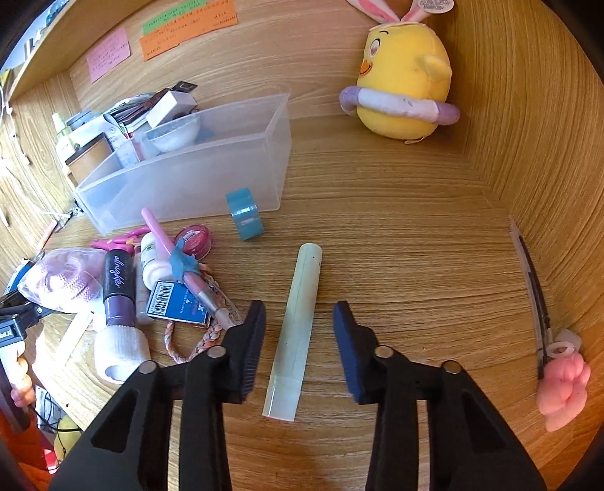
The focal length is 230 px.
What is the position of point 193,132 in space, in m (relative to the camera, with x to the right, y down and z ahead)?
(-0.154, -0.175, 0.288)

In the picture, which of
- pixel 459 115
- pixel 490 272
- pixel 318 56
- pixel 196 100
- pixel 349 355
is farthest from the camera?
pixel 196 100

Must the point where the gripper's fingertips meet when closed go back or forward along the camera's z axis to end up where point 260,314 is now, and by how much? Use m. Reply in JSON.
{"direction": "back", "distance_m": 0.025}

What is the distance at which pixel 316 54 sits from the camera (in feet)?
0.94

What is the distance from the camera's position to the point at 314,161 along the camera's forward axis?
26.0cm

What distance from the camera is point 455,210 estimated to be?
0.17 meters

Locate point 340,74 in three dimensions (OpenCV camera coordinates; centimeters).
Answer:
(7.2, -30.1, 31.1)

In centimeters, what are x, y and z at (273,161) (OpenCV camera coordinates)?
(-1.9, -7.0, 17.3)

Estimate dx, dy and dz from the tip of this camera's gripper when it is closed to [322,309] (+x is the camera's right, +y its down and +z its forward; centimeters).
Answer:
(1.3, -0.2, 0.8)

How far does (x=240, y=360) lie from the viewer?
0.244ft

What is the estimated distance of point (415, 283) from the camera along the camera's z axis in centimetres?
13.7

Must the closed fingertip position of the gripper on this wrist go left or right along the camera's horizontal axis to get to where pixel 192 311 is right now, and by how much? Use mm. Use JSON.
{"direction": "left", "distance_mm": 67}

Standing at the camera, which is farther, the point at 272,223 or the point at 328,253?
the point at 272,223

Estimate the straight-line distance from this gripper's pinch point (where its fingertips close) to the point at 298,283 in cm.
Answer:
1.8

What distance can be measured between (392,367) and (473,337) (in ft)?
0.27

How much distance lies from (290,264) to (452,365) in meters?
0.12

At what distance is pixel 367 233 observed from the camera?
0.17 m

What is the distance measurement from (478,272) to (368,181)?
0.14m

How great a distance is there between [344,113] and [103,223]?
0.42m

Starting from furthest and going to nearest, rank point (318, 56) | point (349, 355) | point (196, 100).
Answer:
point (196, 100), point (318, 56), point (349, 355)

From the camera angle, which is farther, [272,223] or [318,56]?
[318,56]

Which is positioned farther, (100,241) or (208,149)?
(100,241)

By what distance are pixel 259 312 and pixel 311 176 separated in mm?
172

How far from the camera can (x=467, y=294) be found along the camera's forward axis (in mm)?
123

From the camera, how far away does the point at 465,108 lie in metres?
0.20

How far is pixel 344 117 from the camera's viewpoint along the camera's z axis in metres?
0.36

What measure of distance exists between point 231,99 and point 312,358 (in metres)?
0.44
